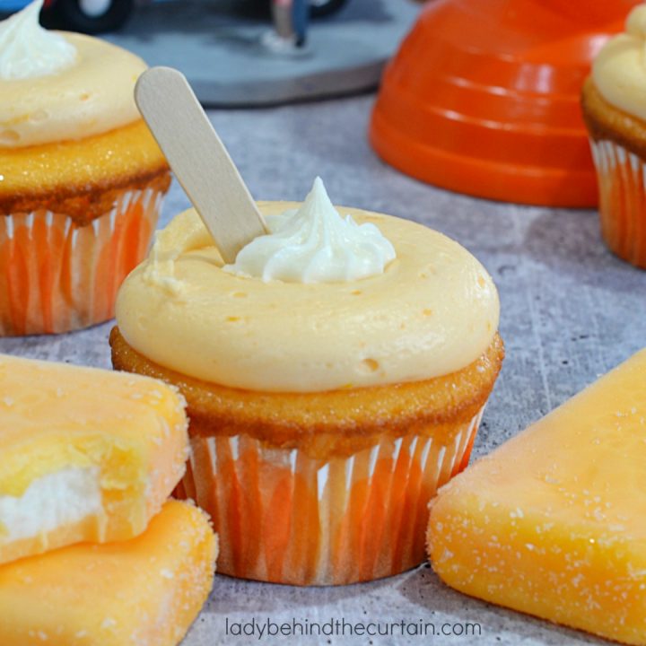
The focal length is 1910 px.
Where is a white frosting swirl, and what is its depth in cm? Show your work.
Position in the image: (314, 246)
Opposite edges: (224, 267), (389, 242)
Span in pixels = √((389 - 224)² + (267 - 242)²) = 167 px
Physical span ≈ 3.2 cm
Depth = focal length · physical span / span in pixels = 1910 · 3.2 / 167 = 36.6 cm
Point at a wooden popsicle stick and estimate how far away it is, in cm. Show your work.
Position in the image: (199, 159)
Opposite edges: (149, 69), (246, 243)
Span in pixels = √((246 - 149)² + (243 - 69)²) = 199 px
Physical span ≈ 3.9 cm
Depth = focal length · physical span / span in pixels = 1910 · 3.9 / 199 = 37.4 cm
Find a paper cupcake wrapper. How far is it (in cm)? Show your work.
Position in the image: (321, 505)
Opposite edges: (181, 494), (467, 462)
Span in pixels = √((467 - 181)² + (494 - 462)²) = 288 px
Physical span ≈ 5.5 cm
Depth = focal length · physical span / span in pixels = 1910 · 5.5 / 288 = 36.5 cm
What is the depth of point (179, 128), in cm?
37.3
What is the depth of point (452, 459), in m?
0.38
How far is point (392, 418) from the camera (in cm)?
35.4
